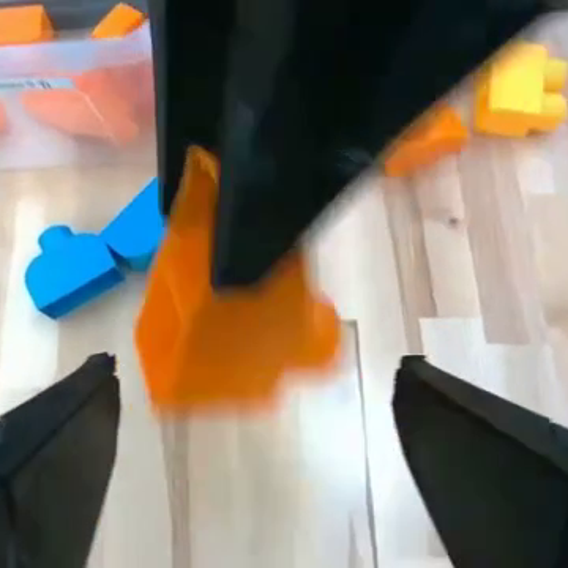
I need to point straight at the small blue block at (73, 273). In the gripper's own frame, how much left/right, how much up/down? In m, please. You'd move 0.11 metres left and 0.06 metres down.
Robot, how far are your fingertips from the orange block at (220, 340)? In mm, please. 13 millimetres, roughly.
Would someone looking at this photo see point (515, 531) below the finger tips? Yes.
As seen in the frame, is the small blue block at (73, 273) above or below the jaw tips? In the frame, the small blue block at (73, 273) is above the jaw tips.
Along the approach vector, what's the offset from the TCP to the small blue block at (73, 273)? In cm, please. Estimated 25 centimetres.
